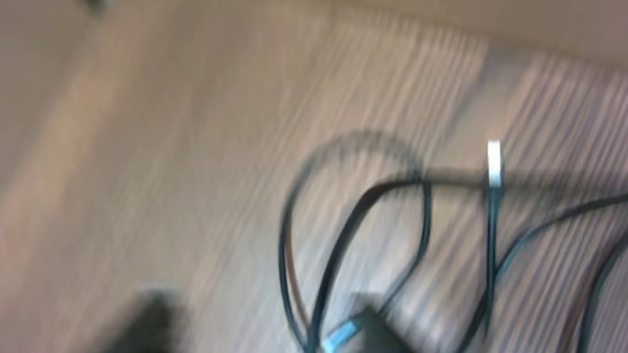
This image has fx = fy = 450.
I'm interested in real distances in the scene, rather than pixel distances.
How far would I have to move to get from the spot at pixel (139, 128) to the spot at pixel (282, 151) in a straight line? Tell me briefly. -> I'd say 14.3 cm.
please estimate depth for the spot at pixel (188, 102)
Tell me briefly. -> Somewhere near 38.2 cm.
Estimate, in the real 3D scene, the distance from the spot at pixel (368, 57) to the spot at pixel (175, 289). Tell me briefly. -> Somewhere around 23.5 cm.
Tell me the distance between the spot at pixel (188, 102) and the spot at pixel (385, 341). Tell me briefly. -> Straight line: 34.3 cm.
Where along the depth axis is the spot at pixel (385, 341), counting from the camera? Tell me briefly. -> It's about 7.5 cm away.
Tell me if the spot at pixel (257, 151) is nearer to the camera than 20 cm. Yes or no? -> no
